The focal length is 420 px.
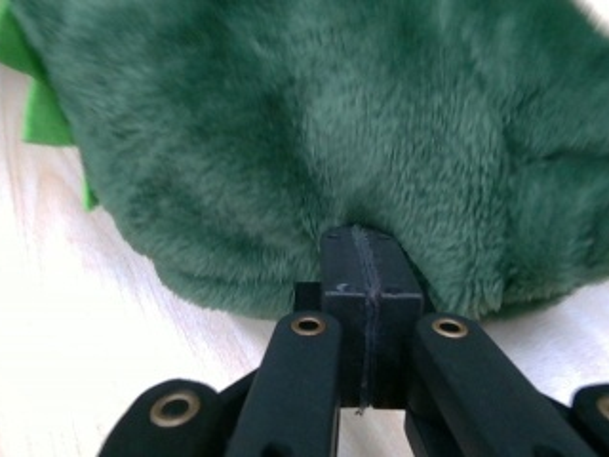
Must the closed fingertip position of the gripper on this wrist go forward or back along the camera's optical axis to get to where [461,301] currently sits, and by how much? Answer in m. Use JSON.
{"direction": "back", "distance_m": 0.029}

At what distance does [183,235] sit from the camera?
0.091m

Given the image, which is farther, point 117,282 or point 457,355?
point 117,282

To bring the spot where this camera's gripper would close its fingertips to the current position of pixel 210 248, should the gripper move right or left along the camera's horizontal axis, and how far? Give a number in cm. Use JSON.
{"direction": "left", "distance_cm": 3.2}

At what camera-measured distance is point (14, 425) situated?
127 millimetres

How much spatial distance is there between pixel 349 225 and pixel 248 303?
29mm

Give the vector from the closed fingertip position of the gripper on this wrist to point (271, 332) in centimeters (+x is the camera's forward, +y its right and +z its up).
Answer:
(1.5, -2.1, -2.5)

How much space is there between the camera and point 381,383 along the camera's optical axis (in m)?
0.075

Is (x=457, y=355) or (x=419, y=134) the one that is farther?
(x=419, y=134)

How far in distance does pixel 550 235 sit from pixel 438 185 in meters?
0.022

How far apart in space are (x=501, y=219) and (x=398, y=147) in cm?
2.4

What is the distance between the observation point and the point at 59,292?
146mm

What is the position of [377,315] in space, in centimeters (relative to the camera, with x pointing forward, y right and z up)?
(7.2, 1.3, -1.5)

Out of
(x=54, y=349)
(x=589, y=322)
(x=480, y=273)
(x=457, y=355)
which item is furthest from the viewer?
(x=54, y=349)

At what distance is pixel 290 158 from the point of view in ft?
0.337

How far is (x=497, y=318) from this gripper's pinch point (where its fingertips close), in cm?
4.7

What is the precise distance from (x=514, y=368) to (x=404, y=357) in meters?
0.020

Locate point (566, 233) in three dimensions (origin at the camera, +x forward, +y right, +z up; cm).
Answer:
(7.3, 4.7, -0.1)

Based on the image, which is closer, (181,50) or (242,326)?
(181,50)

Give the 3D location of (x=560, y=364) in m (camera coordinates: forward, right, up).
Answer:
(0.110, 0.069, -0.037)

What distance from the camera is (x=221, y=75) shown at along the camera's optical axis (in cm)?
9.7

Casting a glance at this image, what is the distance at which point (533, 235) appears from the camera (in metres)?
0.076

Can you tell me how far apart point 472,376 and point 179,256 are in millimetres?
64

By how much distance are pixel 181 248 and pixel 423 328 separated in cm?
5.4

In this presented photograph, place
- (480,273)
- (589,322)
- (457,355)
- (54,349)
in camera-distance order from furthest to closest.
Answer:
(54,349)
(589,322)
(480,273)
(457,355)

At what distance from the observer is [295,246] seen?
92 mm

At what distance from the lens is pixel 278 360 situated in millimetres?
61
